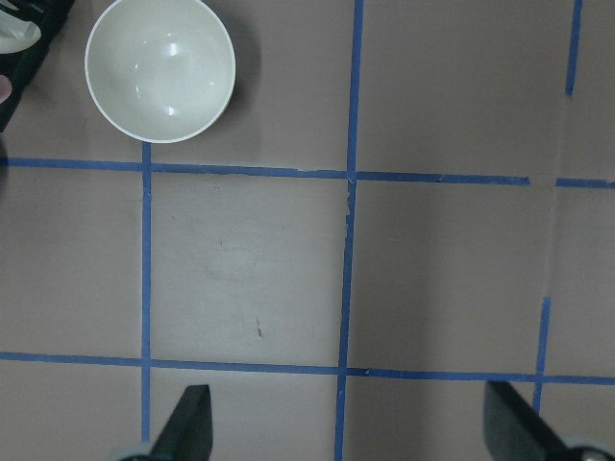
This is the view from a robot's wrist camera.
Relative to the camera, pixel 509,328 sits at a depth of five hundred thirty-eight millimetres.
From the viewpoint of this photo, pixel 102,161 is five hundred twenty-two millimetres away.
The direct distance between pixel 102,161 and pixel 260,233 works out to two hundred four millimetres.
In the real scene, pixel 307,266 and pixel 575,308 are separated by three hundred twenty-six millimetres, point to point.
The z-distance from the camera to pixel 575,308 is five hundred thirty-four millimetres.
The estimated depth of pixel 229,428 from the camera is five hundred fifty-seven millimetres.
